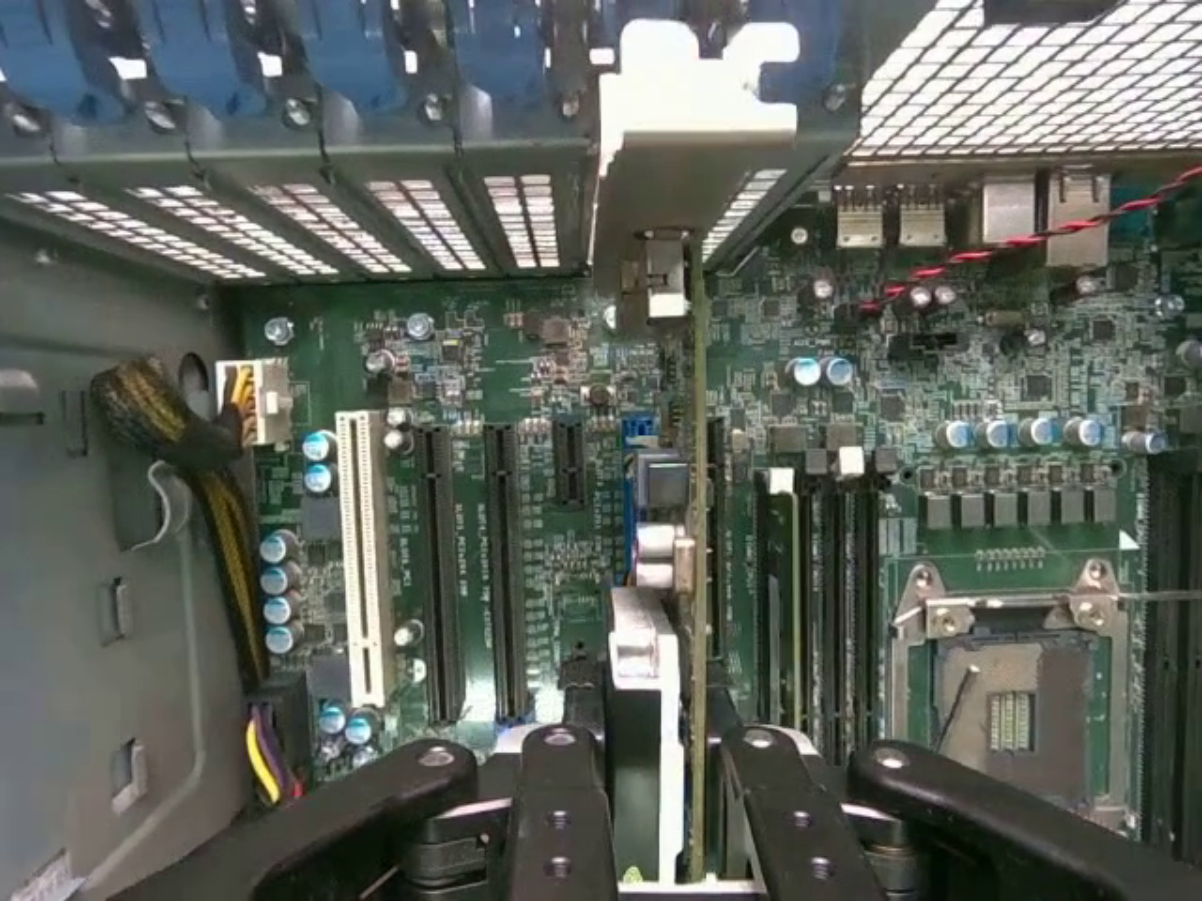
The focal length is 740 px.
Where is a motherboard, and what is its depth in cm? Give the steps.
Pixel: (924, 479)
Edge pixels: (259, 485), (1146, 525)
Apparent span = √((1146 − 259)² + (525 − 485)²) = 888 px
Physical span ≈ 27.6 cm
Depth = focal length × physical span ÷ apparent span = 740 × 27.6 ÷ 888 = 23.0 cm
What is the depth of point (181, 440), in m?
0.16
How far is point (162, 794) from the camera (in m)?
0.18
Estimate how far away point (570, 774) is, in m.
0.10
